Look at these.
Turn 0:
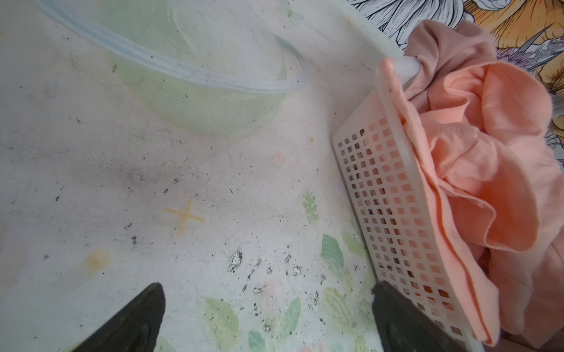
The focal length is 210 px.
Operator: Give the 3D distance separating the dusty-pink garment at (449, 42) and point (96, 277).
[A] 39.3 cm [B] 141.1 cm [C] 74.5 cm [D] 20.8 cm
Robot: [A] 39.3 cm
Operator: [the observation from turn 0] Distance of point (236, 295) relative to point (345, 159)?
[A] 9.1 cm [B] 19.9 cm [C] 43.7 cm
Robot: [B] 19.9 cm
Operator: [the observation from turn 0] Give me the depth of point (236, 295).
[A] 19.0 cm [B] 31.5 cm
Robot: [A] 19.0 cm
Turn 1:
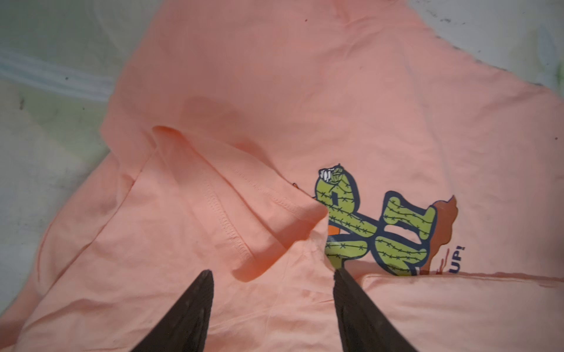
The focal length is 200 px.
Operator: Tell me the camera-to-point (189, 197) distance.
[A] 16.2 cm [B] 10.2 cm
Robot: [A] 16.2 cm
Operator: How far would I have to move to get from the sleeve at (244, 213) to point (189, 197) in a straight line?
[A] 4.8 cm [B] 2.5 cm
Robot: [A] 4.8 cm
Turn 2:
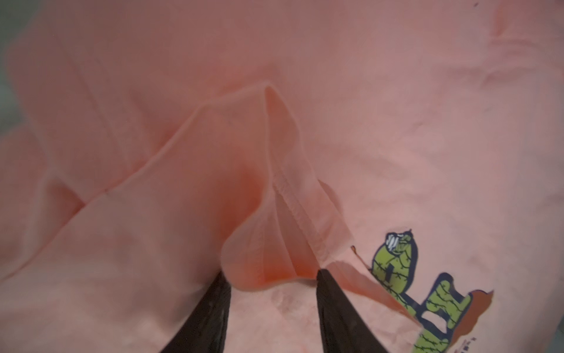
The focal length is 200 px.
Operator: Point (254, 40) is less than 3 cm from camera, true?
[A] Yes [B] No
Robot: [B] No
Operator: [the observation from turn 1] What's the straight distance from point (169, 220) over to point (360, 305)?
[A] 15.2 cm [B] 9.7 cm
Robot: [A] 15.2 cm
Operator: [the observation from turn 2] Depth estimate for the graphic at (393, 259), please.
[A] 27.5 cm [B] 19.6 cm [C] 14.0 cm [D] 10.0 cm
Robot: [C] 14.0 cm
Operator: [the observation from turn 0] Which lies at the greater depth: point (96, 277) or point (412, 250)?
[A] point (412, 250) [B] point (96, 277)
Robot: [A] point (412, 250)
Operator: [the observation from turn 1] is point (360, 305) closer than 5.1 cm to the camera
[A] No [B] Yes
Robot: [A] No
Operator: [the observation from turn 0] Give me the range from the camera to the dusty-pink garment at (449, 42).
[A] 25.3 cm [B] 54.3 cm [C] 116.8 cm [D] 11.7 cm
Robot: [A] 25.3 cm
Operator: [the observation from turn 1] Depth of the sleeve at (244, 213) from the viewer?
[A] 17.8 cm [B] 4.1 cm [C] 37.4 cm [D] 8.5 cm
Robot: [A] 17.8 cm
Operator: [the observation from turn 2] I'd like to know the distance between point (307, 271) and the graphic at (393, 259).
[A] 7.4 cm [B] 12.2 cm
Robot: [A] 7.4 cm
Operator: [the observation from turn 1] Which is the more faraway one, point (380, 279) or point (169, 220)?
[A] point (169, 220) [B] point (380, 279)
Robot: [B] point (380, 279)
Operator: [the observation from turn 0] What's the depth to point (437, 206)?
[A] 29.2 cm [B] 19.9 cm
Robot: [B] 19.9 cm
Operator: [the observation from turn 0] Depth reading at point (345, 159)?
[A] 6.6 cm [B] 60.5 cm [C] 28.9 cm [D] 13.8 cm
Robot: [C] 28.9 cm
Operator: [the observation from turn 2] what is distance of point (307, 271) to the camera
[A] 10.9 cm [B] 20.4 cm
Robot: [A] 10.9 cm
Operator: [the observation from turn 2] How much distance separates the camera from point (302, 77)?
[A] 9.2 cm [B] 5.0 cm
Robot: [A] 9.2 cm
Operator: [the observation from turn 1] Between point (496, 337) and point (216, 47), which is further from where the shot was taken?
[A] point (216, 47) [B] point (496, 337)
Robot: [B] point (496, 337)
